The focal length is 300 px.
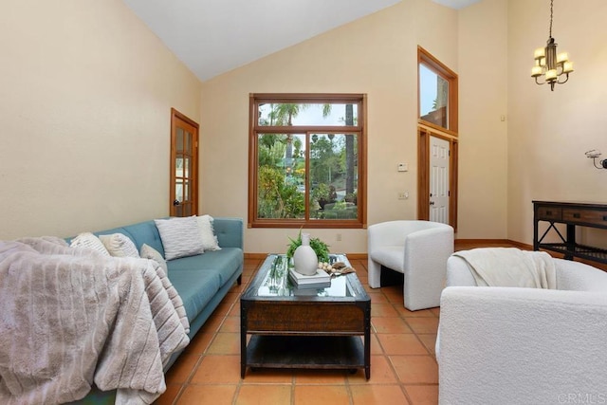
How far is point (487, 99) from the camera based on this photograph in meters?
5.67

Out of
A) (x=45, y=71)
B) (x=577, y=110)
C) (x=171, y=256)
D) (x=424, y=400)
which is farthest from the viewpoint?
(x=577, y=110)

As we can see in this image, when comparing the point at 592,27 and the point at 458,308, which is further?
the point at 592,27

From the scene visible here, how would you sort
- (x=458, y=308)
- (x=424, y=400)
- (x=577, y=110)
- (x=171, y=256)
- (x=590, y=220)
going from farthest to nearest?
1. (x=577, y=110)
2. (x=590, y=220)
3. (x=171, y=256)
4. (x=424, y=400)
5. (x=458, y=308)

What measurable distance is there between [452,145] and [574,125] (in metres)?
1.73

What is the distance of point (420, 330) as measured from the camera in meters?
2.32

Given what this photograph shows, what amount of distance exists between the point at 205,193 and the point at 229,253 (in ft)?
6.27

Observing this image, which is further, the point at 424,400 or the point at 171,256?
the point at 171,256

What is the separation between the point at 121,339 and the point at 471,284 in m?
1.55

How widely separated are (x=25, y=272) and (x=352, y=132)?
4.16 m

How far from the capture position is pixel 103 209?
2.39 meters

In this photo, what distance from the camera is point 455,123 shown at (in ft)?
18.6

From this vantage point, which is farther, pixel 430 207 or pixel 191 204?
pixel 430 207

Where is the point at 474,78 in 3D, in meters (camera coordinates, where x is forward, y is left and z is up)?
(5.66, -3.27, 2.37)

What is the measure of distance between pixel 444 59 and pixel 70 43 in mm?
5436

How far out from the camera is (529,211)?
5117 millimetres

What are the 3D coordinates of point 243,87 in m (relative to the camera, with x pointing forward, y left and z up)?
(4.56, 0.93, 1.77)

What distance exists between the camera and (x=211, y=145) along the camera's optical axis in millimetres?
4602

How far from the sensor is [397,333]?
2.27 meters

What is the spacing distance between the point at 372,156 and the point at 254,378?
3545mm

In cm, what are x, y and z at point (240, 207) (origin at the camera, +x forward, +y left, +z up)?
(459, 98, -7)

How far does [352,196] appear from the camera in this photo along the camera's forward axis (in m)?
4.68

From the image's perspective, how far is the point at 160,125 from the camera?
334 centimetres
